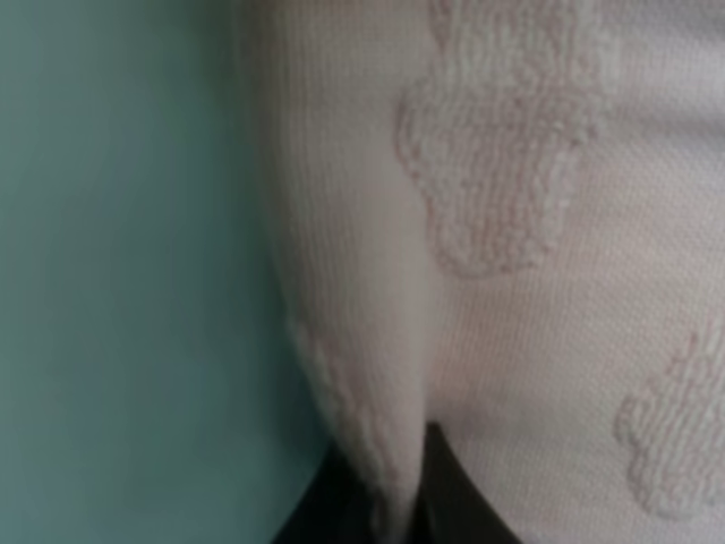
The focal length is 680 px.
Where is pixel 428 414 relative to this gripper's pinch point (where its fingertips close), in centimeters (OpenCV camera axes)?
(0.6, -0.9, -1.2)

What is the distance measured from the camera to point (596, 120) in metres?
0.094

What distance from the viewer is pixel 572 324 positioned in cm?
10.4

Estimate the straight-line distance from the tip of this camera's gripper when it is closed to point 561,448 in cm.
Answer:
2.9

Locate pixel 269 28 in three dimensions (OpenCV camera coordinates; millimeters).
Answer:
(-12, -32, 90)

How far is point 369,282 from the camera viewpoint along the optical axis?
0.316 ft

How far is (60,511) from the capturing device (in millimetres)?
112

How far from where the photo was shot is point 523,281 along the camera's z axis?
0.101 m

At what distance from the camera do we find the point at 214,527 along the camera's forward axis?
4.58 inches

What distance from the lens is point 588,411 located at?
0.108 metres

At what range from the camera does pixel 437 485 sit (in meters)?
0.092

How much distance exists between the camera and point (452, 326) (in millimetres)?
105

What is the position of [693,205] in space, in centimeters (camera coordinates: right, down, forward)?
(4.9, -1.0, 10.1)

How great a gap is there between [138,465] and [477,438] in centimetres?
5.5

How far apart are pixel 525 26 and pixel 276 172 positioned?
1.51 inches

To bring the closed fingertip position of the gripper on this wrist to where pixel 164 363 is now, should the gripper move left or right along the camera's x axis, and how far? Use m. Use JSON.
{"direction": "left", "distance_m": 0.035}

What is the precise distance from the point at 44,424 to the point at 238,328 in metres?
0.034

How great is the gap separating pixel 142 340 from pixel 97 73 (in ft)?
0.129

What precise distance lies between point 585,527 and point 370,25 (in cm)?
8.7

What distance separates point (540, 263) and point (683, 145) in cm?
2.5

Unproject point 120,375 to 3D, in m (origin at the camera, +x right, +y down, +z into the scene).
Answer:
(-0.037, 0.015, 0.107)
